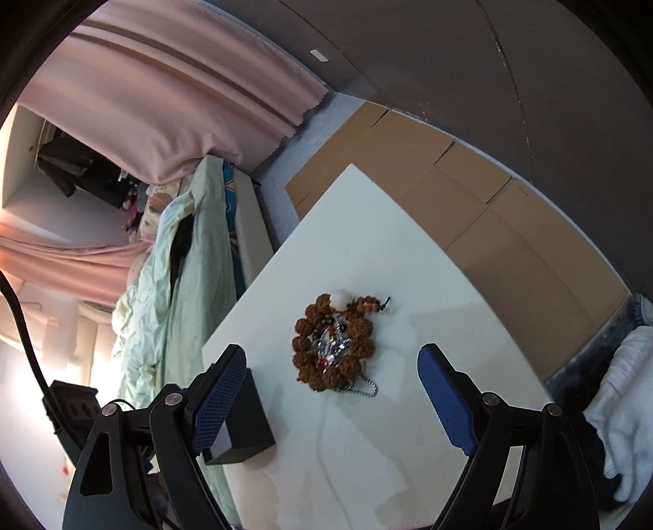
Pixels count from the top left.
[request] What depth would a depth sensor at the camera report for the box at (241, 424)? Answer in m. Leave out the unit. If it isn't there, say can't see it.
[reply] 0.238
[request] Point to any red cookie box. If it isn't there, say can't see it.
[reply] can't see it
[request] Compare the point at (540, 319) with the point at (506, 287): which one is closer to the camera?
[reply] point at (540, 319)
